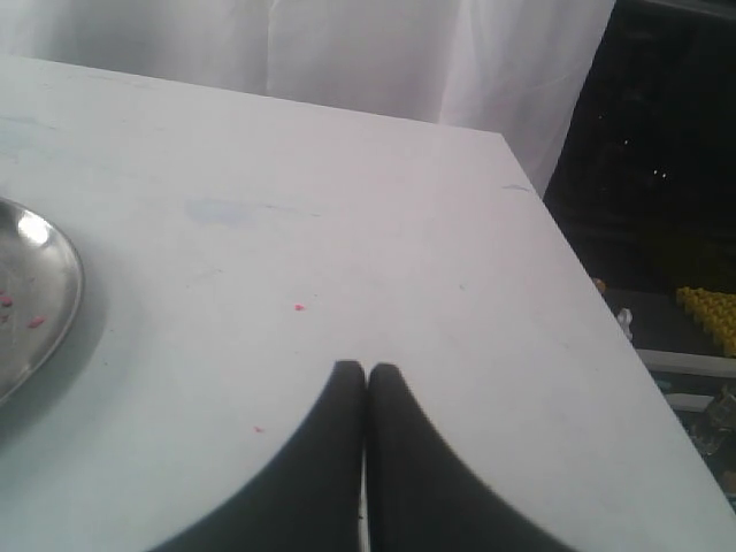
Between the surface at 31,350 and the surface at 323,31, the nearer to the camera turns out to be the surface at 31,350.
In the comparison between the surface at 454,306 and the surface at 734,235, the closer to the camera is the surface at 454,306.
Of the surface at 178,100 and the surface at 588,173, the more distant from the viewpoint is the surface at 588,173.
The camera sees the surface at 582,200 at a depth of 1480 mm.
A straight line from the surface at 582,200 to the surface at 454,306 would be 1214 mm long.
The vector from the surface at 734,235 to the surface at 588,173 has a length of 464 mm.
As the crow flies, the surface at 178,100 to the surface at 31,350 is 353 mm.
